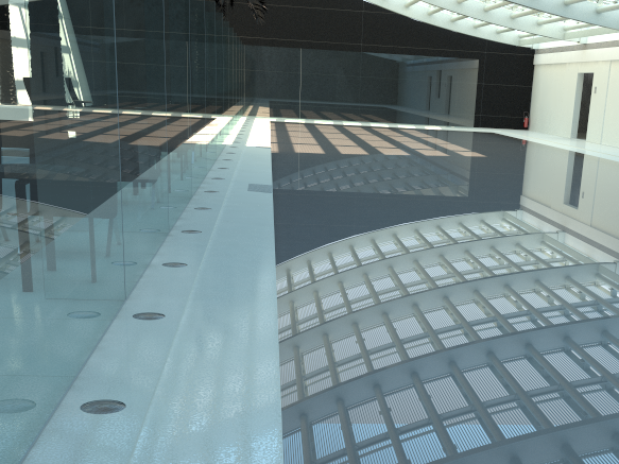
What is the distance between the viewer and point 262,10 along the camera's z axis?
39.0 m

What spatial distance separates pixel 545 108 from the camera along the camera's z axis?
37847 mm

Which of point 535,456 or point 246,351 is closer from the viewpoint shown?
point 535,456

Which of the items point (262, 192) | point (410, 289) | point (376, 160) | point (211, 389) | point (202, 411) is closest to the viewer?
point (202, 411)

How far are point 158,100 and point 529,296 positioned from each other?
11.7 feet

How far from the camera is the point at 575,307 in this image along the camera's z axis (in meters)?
6.73

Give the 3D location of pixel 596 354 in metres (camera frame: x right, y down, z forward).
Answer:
(1.74, 0.72, 5.47)

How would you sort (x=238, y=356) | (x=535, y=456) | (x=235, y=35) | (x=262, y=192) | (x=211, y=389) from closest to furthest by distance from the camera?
(x=535, y=456), (x=211, y=389), (x=238, y=356), (x=262, y=192), (x=235, y=35)

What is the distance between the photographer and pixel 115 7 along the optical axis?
19.7 ft

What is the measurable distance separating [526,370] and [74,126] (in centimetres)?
267

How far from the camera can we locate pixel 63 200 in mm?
4400

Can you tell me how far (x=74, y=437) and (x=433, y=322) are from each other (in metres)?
2.95

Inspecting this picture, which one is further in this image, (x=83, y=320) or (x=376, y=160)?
(x=376, y=160)

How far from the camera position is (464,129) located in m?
38.0

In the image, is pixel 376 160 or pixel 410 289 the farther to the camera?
pixel 376 160

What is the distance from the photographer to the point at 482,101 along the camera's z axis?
3986 cm

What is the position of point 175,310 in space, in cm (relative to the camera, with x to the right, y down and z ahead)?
(-85, 51, 603)

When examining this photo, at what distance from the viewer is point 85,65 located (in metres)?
5.02

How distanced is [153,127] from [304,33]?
3211 cm

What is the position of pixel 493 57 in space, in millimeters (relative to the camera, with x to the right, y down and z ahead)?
(7623, -7092, 39624)

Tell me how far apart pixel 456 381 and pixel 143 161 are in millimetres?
3394

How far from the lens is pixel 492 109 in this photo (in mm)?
39920

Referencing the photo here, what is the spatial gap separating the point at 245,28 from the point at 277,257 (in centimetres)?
3191
